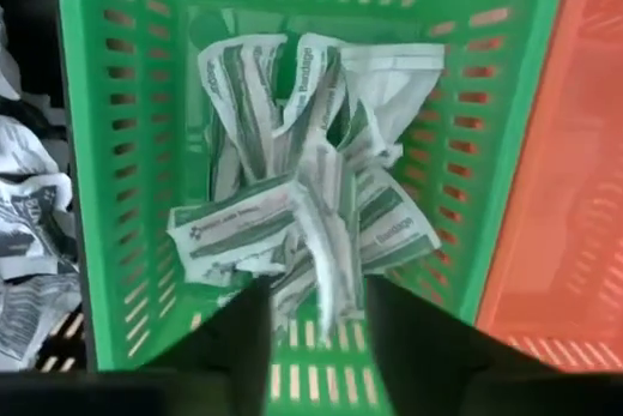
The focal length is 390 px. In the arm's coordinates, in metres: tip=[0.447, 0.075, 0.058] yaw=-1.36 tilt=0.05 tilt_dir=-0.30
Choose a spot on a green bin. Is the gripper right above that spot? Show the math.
Green bin: at (112, 180)
Where the gripper would land: (314, 276)
Offset right in the image ≈ -0.057 m
Offset up in the image ≈ 0.030 m
Image right, in the arm's axes = (cos(yaw), sin(yaw)) = (cos(-1.36), sin(-1.36)) = (0.209, -0.978)
Image up, in the arm's axes = (-sin(yaw), cos(yaw)) = (0.978, 0.209)
Move = offset right × image right + offset up × image up = -0.057 × (0.209, -0.978) + 0.030 × (0.978, 0.209) = (0.017, 0.062) m
New position = tip + move = (0.447, 0.075) + (0.017, 0.062) = (0.464, 0.137) m
Distance to move = √(0.017² + 0.062²) = 0.064 m
Lined up (within 0.02 m)? 0.064 ≥ 0.02, so no
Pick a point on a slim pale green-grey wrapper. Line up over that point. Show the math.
Slim pale green-grey wrapper: at (316, 241)
Where the gripper would land: (314, 276)
Offset right in the image ≈ 0.000 m
Offset up in the image ≈ 0.010 m
Image right, in the arm's axes = (cos(yaw), sin(yaw)) = (cos(-1.36), sin(-1.36)) = (0.209, -0.978)
Image up, in the arm's axes = (-sin(yaw), cos(yaw)) = (0.978, 0.209)
Move = offset right × image right + offset up × image up = 0.000 × (0.209, -0.978) + 0.010 × (0.978, 0.209) = (0.010, 0.002) m
New position = tip + move = (0.447, 0.075) + (0.010, 0.002) = (0.457, 0.077) m
Distance to move = √(0.010² + 0.002²) = 0.010 m
Lined up already (within 0.02 m)? 0.010 < 0.02, so yes
